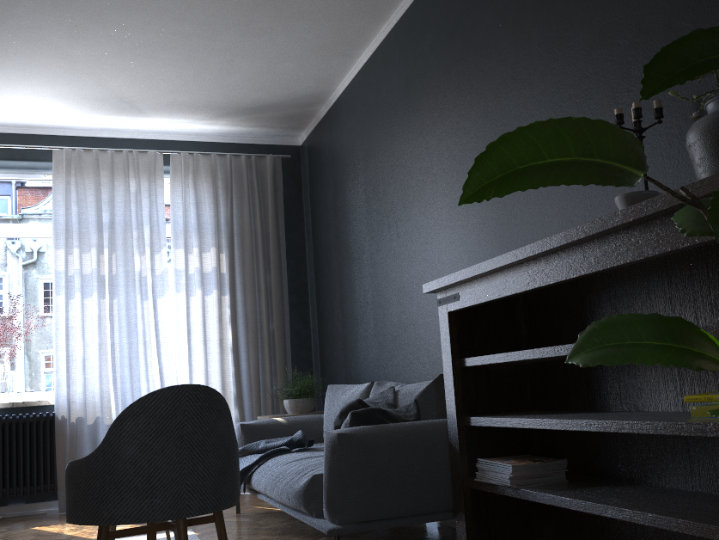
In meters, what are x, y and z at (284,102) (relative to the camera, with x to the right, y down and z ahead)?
(-0.58, -1.30, 5.97)

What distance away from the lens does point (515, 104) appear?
338cm

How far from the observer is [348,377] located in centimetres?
565

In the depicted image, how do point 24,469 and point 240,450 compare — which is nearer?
point 240,450

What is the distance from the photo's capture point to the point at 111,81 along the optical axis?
5365 millimetres

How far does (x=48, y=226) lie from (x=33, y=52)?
1.75 metres

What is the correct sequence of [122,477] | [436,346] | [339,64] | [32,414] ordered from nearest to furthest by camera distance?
[122,477] < [436,346] < [339,64] < [32,414]

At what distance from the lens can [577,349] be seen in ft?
3.45

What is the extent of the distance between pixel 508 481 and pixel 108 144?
4807 mm

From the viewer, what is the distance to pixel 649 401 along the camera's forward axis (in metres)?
2.51

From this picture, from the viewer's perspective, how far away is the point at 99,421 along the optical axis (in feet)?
18.9

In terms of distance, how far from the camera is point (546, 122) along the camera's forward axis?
1077 millimetres

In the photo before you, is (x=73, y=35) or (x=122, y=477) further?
(x=73, y=35)

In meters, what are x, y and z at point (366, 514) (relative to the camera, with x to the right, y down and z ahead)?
(0.03, 0.97, 2.99)

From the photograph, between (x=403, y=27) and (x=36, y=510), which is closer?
(x=403, y=27)

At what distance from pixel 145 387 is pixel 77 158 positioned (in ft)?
6.11

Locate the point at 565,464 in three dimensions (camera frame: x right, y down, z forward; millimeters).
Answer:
(740, 698, 2711)

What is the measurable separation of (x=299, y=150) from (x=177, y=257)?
4.96 ft

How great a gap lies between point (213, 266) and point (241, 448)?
203cm

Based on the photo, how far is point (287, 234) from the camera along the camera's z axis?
6666 millimetres

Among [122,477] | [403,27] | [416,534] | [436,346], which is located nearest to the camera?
[122,477]

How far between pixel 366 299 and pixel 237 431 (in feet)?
4.05

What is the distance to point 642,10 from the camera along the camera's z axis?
8.56 ft
